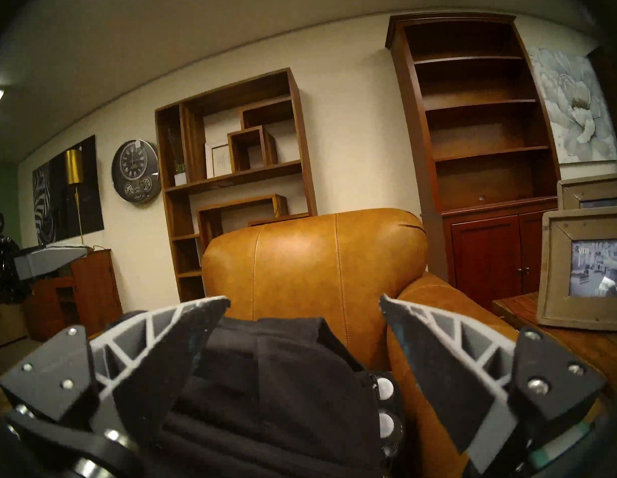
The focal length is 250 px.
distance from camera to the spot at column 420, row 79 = 154.2cm.
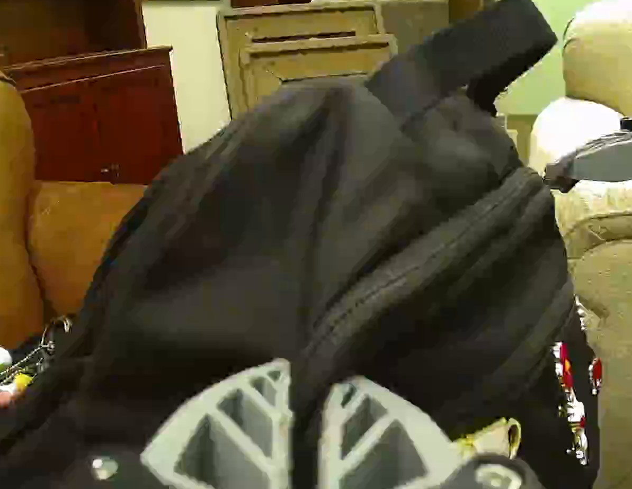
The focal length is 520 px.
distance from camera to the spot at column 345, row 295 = 12.2cm.
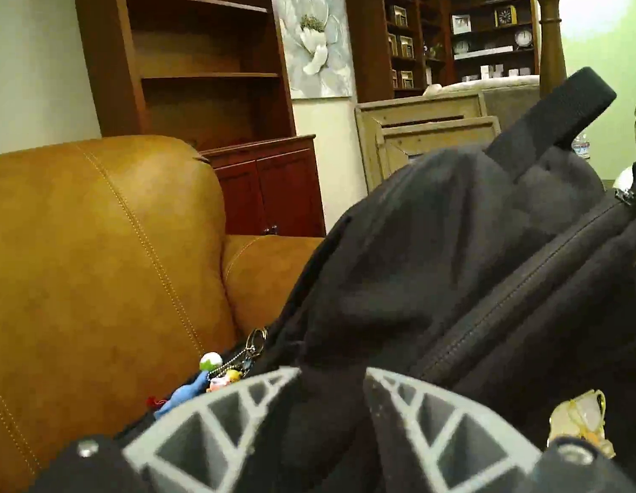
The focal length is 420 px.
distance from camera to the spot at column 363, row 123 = 112.7cm.
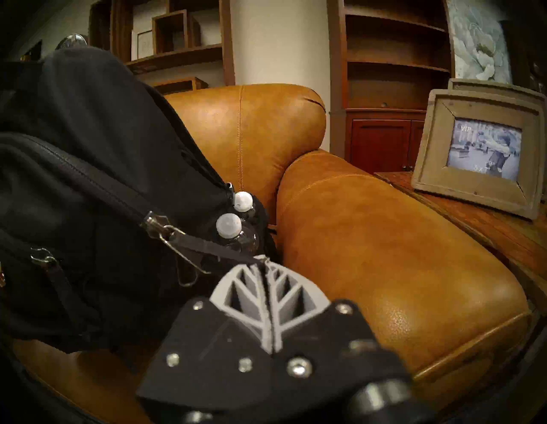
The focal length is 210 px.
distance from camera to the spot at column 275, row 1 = 131.4cm.
